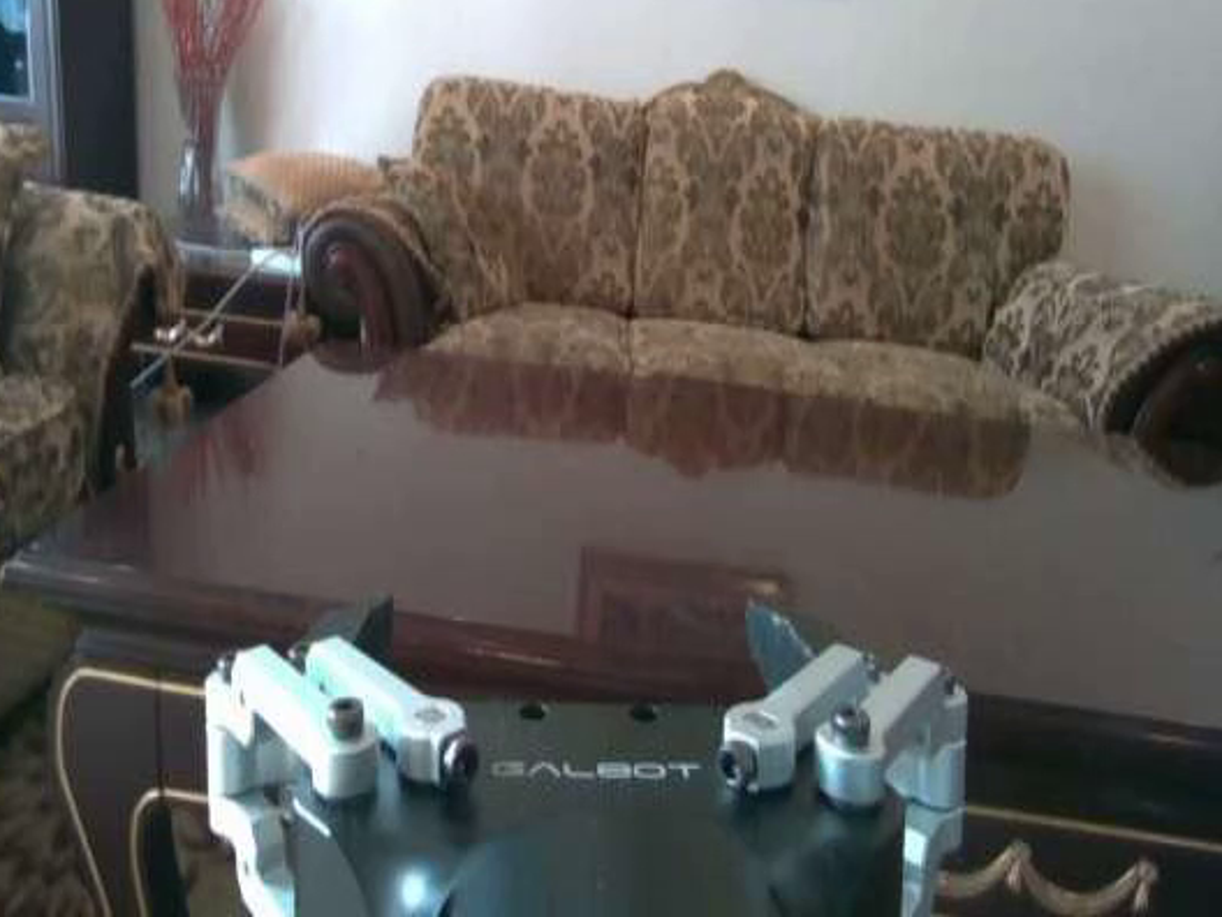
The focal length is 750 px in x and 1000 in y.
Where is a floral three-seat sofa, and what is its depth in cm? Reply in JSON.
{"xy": [755, 248], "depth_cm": 237.7}
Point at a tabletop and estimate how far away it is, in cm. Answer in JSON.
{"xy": [709, 549], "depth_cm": 86.1}
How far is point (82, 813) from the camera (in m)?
0.804
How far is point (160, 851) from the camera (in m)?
0.824
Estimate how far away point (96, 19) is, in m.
2.626
